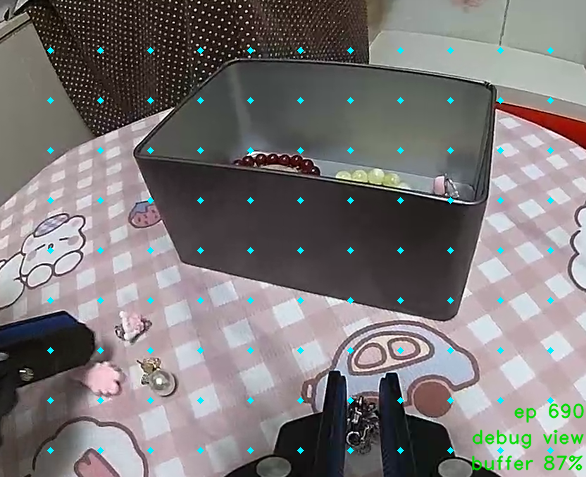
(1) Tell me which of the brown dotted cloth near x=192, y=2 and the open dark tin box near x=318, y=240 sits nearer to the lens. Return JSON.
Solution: {"value": "open dark tin box"}
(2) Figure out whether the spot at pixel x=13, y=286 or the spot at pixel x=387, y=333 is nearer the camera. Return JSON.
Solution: {"value": "spot at pixel x=387, y=333"}
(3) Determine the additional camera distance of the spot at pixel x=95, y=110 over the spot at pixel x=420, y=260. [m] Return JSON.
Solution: {"value_m": 0.697}
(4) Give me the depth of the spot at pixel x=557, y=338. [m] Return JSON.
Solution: {"value_m": 0.162}
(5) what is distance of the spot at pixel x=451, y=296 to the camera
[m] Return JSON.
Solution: {"value_m": 0.165}
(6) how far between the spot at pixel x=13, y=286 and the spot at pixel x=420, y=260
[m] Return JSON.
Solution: {"value_m": 0.239}
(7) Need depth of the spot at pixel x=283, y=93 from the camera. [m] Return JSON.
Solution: {"value_m": 0.234}
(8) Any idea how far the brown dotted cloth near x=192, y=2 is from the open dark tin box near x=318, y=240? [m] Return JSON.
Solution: {"value_m": 0.530}
